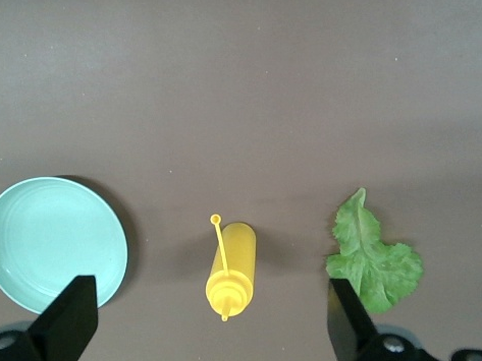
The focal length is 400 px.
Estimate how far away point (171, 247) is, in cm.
53.7
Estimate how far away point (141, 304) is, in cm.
55.4
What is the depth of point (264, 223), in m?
0.524
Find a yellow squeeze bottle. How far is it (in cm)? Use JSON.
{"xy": [229, 287], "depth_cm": 38.2}
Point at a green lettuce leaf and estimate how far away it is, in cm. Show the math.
Position in the image: (383, 272)
Opposite edges: (336, 219), (400, 298)
Size in pixels = √((400 − 336)² + (298 − 219)²) = 102 px
Actual size ≈ 13.9 cm
Depth = focal length × actual size / size in pixels = 400 × 13.9 / 102 = 54.5 cm
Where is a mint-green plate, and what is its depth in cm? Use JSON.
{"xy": [50, 233], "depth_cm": 53.8}
